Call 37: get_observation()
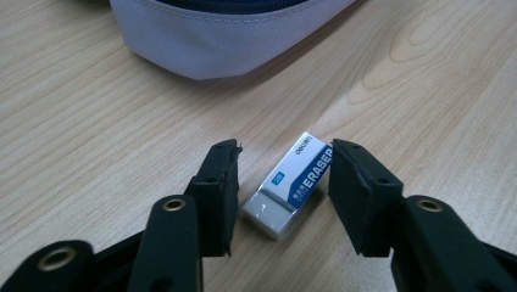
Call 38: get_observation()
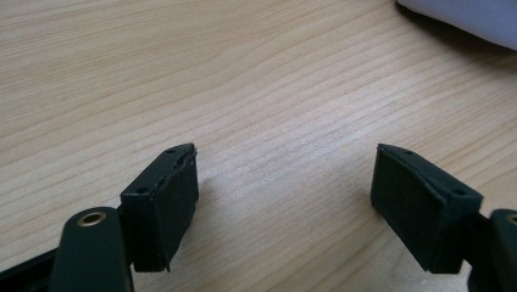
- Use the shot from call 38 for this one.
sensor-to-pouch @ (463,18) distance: 130 mm
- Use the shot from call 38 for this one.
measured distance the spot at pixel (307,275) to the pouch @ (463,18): 142 mm
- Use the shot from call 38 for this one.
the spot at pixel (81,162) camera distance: 112 mm
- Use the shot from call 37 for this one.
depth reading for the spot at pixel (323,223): 105 mm
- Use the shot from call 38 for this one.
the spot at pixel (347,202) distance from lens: 104 mm
